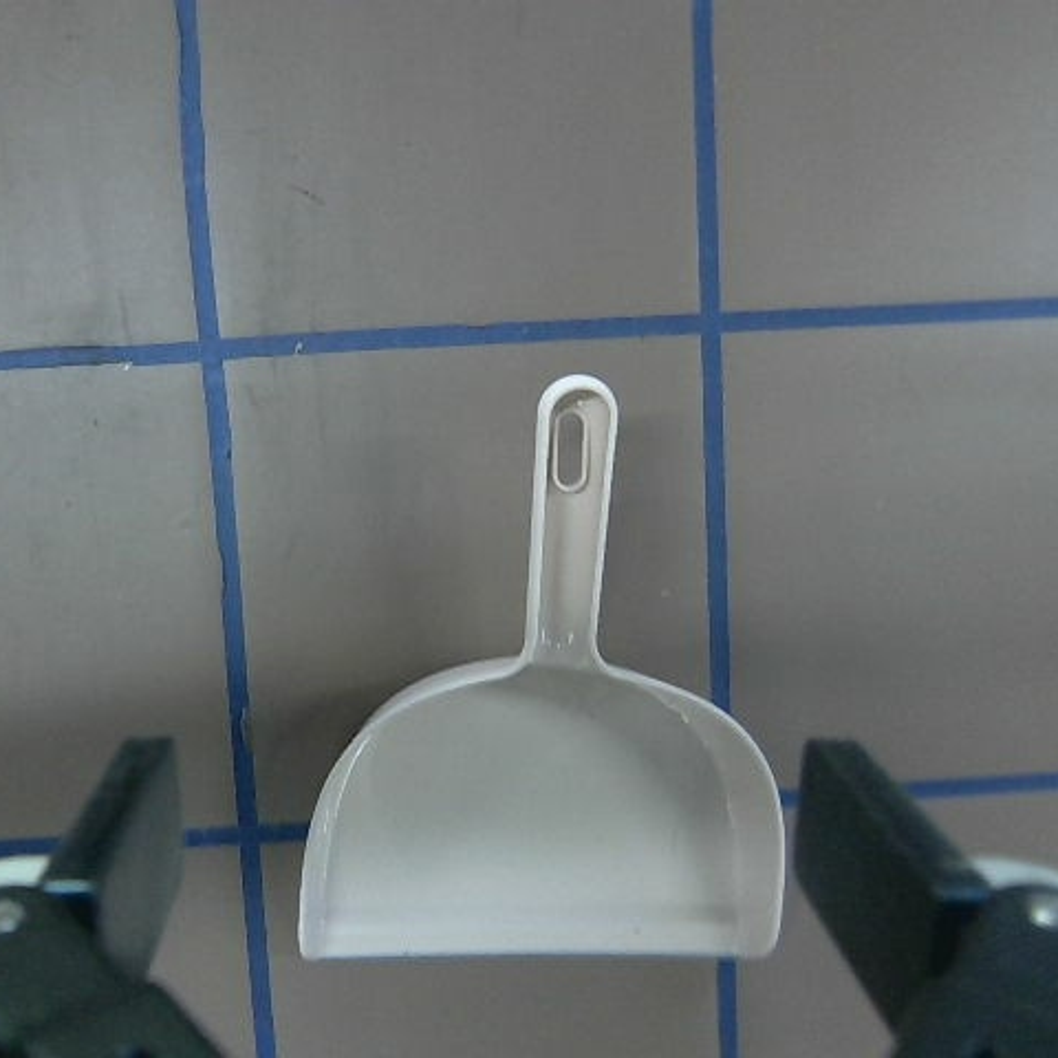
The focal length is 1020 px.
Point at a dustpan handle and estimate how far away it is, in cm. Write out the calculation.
Position in the image: (576, 439)
Edges: (558, 664), (580, 376)
Span in the image = √((580 − 558)² + (664 − 376)²) = 289 px
Actual span ≈ 13.5 cm
Distance from the camera = focal length × actual span ÷ span in the image = 1020 × 13.5 ÷ 289 = 47.6 cm
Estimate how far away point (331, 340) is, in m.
0.478
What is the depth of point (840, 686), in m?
0.494
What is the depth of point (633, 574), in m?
0.489
